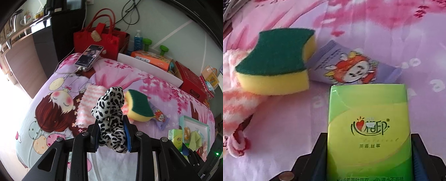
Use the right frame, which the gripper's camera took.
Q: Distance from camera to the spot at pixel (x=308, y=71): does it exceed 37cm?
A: no
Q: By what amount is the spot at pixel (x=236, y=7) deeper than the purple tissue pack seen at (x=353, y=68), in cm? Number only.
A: 21.0
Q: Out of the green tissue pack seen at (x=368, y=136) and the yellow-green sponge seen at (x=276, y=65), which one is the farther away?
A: yellow-green sponge
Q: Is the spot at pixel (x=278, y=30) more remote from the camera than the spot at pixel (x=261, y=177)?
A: yes
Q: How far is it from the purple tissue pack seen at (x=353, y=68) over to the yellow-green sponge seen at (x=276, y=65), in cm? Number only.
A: 7.7
